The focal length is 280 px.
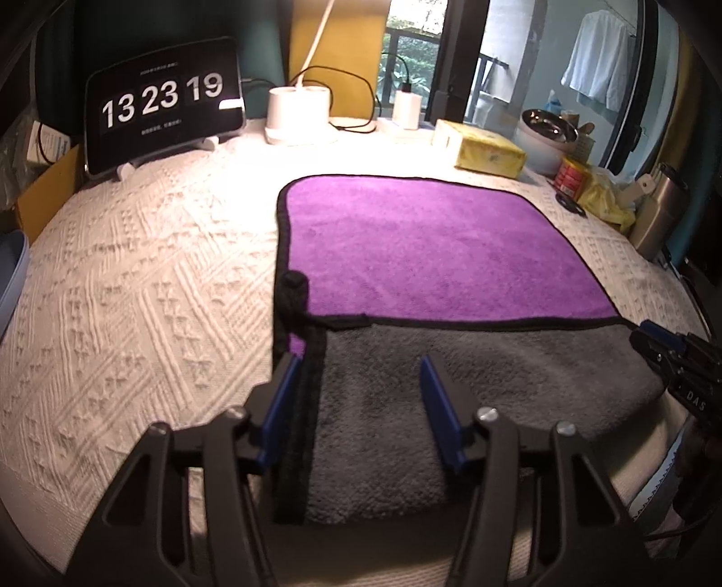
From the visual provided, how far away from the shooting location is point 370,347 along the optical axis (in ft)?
0.430

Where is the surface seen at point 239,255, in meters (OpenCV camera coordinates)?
(-0.081, -0.025, 0.176)

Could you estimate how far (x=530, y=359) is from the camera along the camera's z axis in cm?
13.2

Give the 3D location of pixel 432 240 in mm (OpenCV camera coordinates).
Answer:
(56, -39, 205)

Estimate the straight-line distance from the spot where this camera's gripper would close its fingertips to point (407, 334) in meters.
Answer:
0.029

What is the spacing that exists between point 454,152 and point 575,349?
0.969 feet

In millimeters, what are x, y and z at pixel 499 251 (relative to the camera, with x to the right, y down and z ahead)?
(117, -33, 209)

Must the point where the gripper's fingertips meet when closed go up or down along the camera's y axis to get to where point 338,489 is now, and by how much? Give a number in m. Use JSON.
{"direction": "down", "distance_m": 0.037}

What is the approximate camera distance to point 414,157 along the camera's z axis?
34.4cm

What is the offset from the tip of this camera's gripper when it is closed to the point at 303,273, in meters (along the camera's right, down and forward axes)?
(-0.032, -0.045, 0.029)

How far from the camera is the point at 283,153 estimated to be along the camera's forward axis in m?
0.303

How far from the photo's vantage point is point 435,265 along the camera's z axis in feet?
0.610

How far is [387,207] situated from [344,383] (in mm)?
163

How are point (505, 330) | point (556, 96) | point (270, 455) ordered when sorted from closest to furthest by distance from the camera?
point (270, 455) → point (505, 330) → point (556, 96)

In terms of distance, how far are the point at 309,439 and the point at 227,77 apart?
1.484 ft

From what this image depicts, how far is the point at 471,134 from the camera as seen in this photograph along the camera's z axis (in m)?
0.312

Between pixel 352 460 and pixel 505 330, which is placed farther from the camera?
pixel 505 330

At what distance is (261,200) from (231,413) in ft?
0.648

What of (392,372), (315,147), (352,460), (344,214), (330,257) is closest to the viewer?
(352,460)

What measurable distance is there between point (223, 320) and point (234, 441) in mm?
91

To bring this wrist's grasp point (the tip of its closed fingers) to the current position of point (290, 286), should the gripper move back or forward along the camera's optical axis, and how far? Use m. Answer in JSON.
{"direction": "forward", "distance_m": 0.023}

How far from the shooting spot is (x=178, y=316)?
13.6 centimetres

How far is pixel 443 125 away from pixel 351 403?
397 mm

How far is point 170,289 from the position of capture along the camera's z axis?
14.8 cm

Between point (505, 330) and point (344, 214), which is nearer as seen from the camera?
point (505, 330)

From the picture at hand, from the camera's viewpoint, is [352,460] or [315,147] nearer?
[352,460]

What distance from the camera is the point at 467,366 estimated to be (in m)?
0.127
